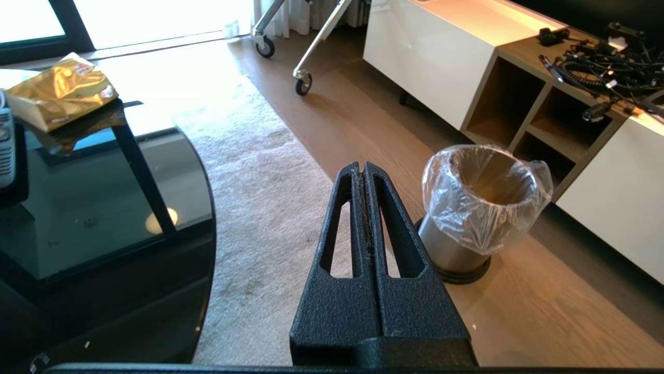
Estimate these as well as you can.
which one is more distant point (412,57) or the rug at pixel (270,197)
point (412,57)
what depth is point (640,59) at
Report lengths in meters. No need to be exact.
about 0.85 meters
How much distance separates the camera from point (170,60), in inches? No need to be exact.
about 63 inches
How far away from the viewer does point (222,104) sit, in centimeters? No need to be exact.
about 138 centimeters
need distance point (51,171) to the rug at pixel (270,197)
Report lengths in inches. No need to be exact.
about 24 inches
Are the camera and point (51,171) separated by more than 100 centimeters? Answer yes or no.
no
